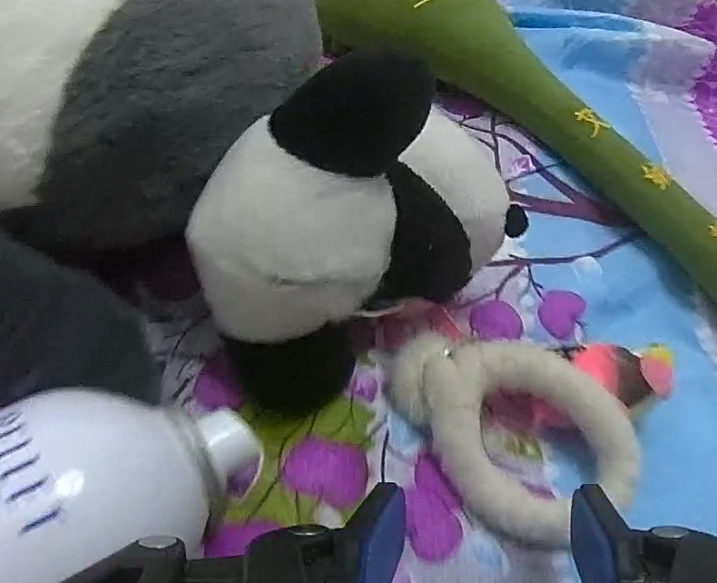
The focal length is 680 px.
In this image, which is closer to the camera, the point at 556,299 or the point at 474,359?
the point at 474,359

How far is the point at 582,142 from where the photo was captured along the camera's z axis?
0.915 feet

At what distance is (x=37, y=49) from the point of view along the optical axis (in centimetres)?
14.7

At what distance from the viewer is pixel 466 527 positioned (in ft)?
0.581

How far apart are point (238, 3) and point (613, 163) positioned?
17.4 centimetres

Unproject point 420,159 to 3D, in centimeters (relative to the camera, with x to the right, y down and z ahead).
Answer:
(1.7, -3.8, 19.3)

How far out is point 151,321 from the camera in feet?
0.662

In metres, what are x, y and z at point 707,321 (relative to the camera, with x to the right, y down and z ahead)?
(0.140, 0.011, 0.249)

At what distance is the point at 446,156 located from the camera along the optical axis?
0.199 metres

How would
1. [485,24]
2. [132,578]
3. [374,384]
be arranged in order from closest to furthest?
[132,578]
[374,384]
[485,24]

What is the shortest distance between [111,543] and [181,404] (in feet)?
0.195

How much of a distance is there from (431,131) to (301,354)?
0.078 m

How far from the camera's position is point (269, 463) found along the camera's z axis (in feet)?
0.613

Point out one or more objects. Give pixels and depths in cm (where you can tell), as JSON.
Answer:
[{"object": "panda", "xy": [329, 227], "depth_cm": 16.4}, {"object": "long green plush", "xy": [672, 207], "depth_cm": 25.9}, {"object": "fluffy white ring", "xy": [527, 443]}]

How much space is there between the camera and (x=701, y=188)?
30.3cm

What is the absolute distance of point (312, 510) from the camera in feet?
0.585

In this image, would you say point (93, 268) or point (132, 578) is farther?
point (93, 268)

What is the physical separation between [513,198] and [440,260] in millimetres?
98
